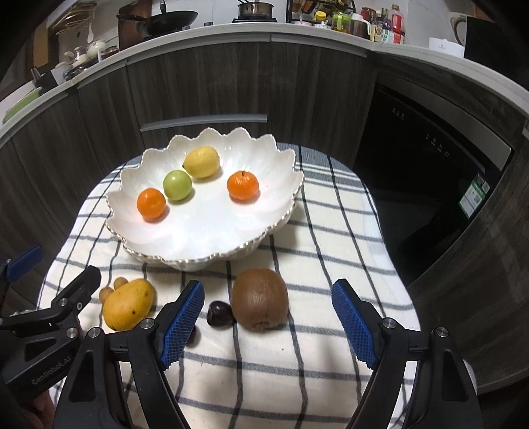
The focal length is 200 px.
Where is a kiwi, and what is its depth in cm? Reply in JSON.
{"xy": [260, 304], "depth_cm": 17.0}
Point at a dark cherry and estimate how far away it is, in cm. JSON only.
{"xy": [219, 313], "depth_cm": 18.4}
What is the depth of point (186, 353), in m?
0.169
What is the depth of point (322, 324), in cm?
19.8
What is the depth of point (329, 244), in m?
0.269
